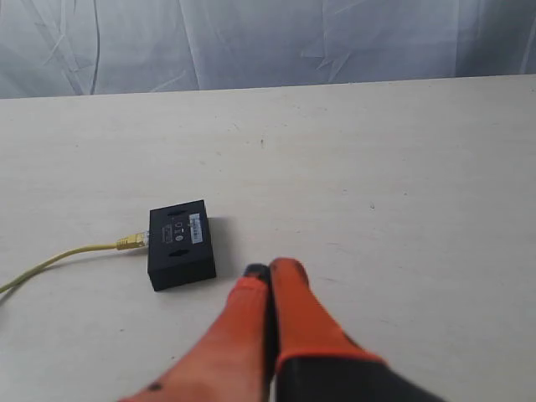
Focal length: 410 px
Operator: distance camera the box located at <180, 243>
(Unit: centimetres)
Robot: Close to 35.9cm.
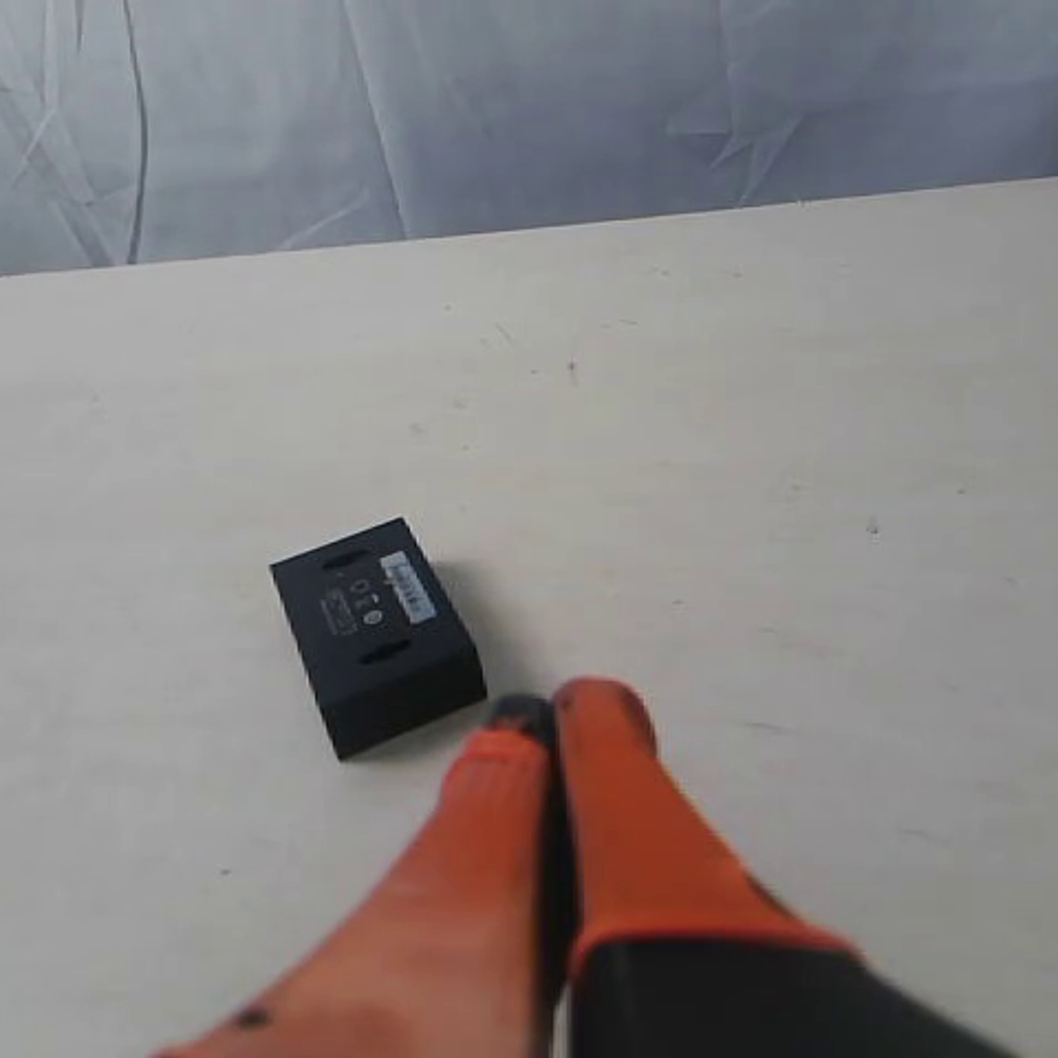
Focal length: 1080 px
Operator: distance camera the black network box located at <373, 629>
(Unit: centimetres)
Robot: Close to 36.8cm.
